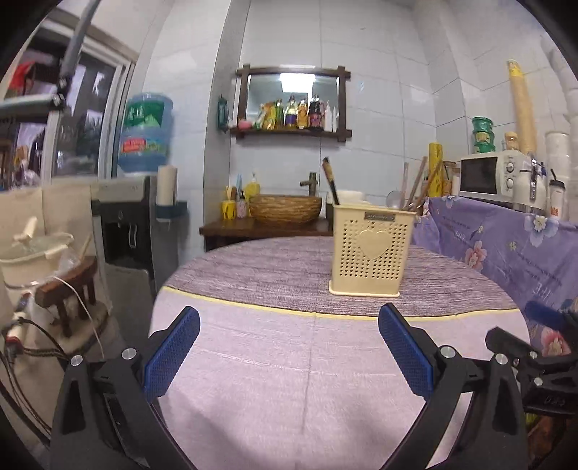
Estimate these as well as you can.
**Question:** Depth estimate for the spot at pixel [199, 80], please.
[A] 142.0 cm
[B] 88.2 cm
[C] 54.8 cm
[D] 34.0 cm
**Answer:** [B]

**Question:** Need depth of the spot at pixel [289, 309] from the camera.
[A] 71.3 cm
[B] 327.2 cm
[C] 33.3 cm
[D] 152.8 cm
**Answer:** [C]

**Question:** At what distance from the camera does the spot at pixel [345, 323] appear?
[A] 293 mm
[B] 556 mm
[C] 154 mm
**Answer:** [A]

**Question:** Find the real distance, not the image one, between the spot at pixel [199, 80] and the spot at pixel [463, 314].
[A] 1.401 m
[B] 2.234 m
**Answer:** [A]

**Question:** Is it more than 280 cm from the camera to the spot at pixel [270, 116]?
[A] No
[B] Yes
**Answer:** [A]

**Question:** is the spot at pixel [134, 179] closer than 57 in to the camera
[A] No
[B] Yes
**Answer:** [B]

